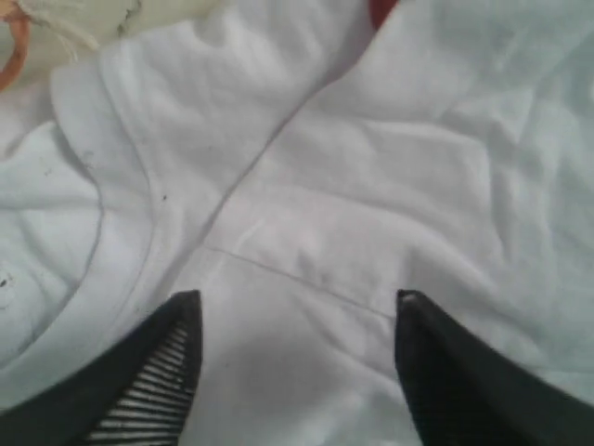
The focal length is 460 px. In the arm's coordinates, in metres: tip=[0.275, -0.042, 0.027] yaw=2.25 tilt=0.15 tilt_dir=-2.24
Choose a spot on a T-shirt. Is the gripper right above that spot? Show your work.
T-shirt: pixel (277, 158)
Spot straight below the gripper: (303, 277)
Gap right in the picture: about -0.010 m
Gap up in the picture: about 0.038 m
Picture right, in the arm's axes = (cos(yaw), sin(yaw)) = (cos(2.25), sin(2.25)) = (-0.628, 0.778)
Picture up, in the arm's axes = (-sin(yaw), cos(yaw)) = (-0.778, -0.628)
Move = gap right * picture right + gap up * picture up = -0.010 * (-0.628, 0.778) + 0.038 * (-0.778, -0.628) = (-0.023, -0.032) m
Goal = tip + move = (0.275, -0.042) + (-0.023, -0.032) = (0.252, -0.074) m
Length of the move = sqrt((-0.023)^2 + (-0.032)^2) = 0.039 m
Lined up (within 0.02 m)? 0.039 >= 0.02, so no
